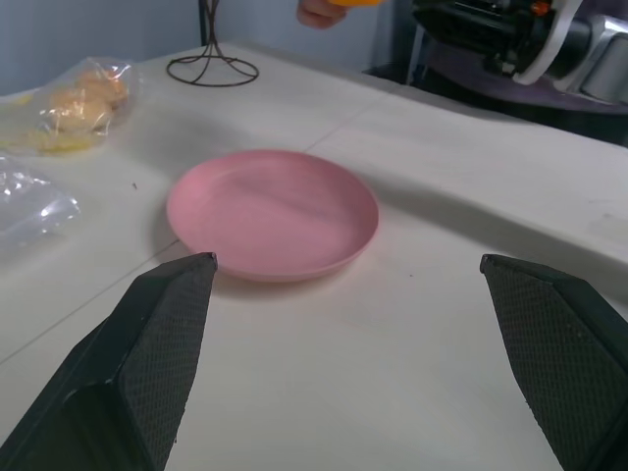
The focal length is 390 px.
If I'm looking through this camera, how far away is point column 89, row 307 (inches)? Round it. The depth is 11 in.
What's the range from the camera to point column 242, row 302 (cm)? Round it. Its depth is about 30 cm.
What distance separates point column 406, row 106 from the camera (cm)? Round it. Estimated at 64 cm.
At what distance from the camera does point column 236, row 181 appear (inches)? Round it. Maybe 16 in.
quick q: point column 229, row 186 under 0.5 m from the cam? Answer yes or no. yes
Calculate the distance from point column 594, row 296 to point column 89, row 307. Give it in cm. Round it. That's roughly 31 cm.
